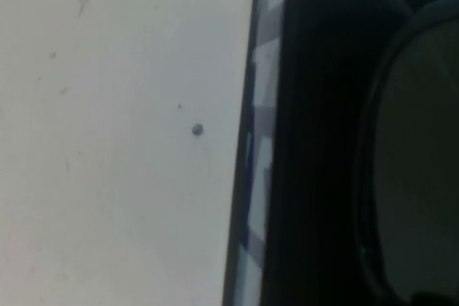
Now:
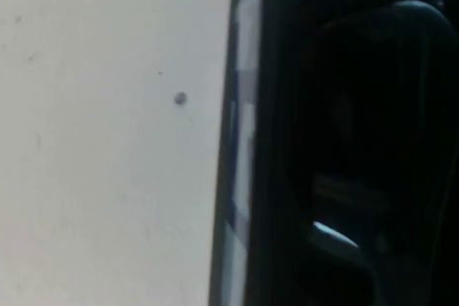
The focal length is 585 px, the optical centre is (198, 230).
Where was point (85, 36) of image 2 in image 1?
[112, 71]
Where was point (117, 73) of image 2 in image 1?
[140, 105]
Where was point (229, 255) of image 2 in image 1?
[240, 274]
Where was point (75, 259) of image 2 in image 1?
[96, 276]
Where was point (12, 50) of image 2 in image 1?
[44, 83]
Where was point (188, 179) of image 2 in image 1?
[203, 203]
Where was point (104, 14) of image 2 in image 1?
[129, 52]
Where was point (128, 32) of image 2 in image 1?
[151, 69]
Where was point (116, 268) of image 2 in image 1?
[134, 285]
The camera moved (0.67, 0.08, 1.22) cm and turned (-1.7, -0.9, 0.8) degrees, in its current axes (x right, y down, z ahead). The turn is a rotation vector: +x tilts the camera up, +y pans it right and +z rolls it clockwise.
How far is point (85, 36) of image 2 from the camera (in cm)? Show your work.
Same point in image 1: (112, 71)
Lens distortion: small
With the camera's turn undone = (112, 71) rotated by (1.7, 0.9, -0.8) degrees = (118, 54)
Parallax in x = 118 − 85 = 33 px
Pixels from centre = 118 − 198 = -80 px
Depth = (focal length × move right − pixels from centre × move ahead) ÷ parallax = (585 × 0.67 − (-80) × 1.22) ÷ 33 = (391.95 − (-97.6)) ÷ 33 = 489.55 ÷ 33 = 14.8 cm
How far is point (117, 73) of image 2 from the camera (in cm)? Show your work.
Same point in image 1: (140, 105)
Lens distortion: small
With the camera's turn undone = (140, 105) rotated by (1.7, 0.9, -0.8) degrees = (147, 88)
Parallax in x = 147 − 117 = 30 px
Pixels from centre = 147 − 198 = -51 px
Depth = (focal length × move right − pixels from centre × move ahead) ÷ parallax = (585 × 0.67 − (-51) × 1.22) ÷ 30 = (391.95 − (-62.22)) ÷ 30 = 454.17 ÷ 30 = 15.1 cm
